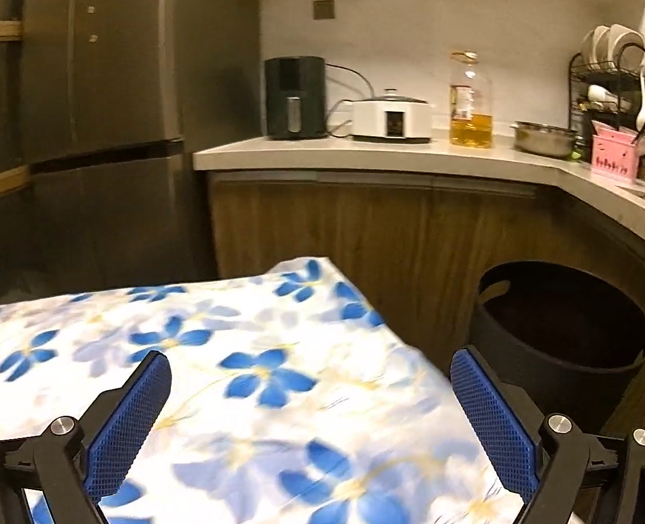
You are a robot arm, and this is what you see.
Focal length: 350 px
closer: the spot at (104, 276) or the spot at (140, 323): the spot at (140, 323)
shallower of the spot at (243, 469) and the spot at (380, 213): the spot at (243, 469)
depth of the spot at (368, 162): 82.7 cm
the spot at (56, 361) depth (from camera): 31.1 cm
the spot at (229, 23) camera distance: 95.6 cm
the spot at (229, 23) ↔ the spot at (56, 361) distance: 114.1 cm
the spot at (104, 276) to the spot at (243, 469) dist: 101.8 cm
